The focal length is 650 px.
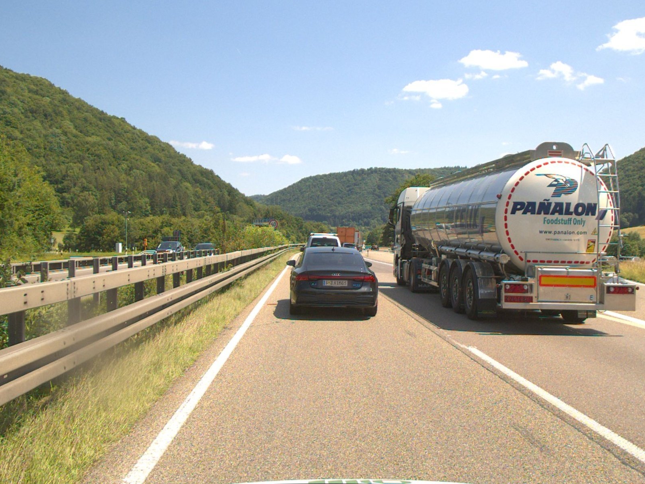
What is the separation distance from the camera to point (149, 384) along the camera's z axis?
6480mm

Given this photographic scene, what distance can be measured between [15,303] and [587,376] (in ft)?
20.2

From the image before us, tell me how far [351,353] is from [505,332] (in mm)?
3772

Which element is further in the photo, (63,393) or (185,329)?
(185,329)

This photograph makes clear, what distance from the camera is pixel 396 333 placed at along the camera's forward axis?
433 inches

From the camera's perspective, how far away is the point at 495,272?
40.4ft

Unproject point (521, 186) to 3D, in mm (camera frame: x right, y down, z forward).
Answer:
(3578, -941, 11700)

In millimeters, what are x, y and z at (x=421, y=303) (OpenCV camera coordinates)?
(2522, 1494, 16519)

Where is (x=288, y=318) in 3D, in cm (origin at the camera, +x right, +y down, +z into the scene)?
(-67, 145, 1284)

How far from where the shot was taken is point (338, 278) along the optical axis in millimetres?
12745

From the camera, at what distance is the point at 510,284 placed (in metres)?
11.3

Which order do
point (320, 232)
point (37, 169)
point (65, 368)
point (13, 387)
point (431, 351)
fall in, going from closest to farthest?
1. point (13, 387)
2. point (65, 368)
3. point (431, 351)
4. point (320, 232)
5. point (37, 169)

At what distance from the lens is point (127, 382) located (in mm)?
6312

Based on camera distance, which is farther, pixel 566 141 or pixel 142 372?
pixel 566 141

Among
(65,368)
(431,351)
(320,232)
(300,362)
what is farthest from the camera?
(320,232)

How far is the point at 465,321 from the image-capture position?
12878 mm

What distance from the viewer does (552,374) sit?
7694 mm

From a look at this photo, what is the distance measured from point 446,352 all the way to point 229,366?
315 cm

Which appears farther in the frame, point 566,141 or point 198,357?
point 566,141

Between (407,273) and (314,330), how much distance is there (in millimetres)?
11263

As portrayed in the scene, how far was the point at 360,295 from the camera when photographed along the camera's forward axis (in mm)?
12752

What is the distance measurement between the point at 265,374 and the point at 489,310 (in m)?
6.52

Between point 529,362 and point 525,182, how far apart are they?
4172 millimetres
